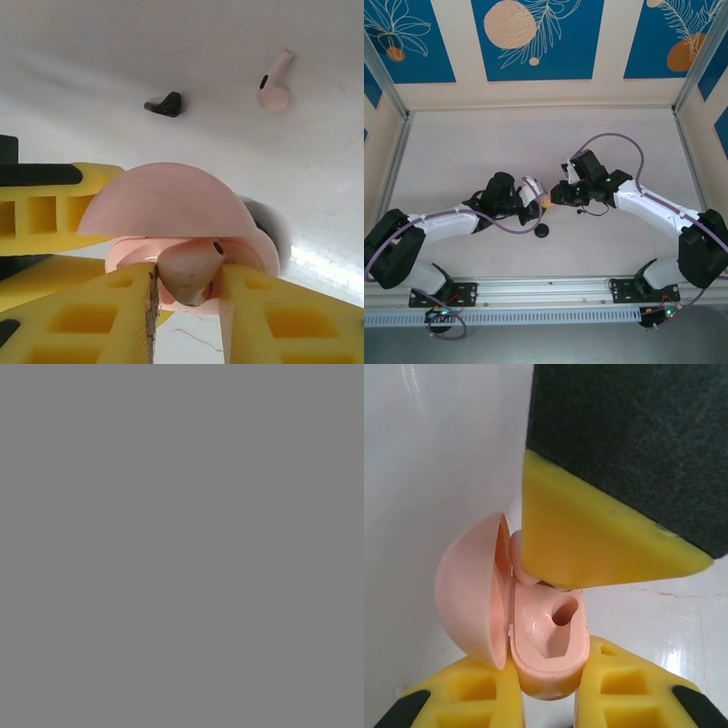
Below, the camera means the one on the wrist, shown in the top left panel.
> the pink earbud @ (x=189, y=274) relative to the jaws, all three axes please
Left: 0.000 meters, then up: 0.009 meters, then back: 0.007 meters
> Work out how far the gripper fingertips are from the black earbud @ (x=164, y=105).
About 0.158 meters
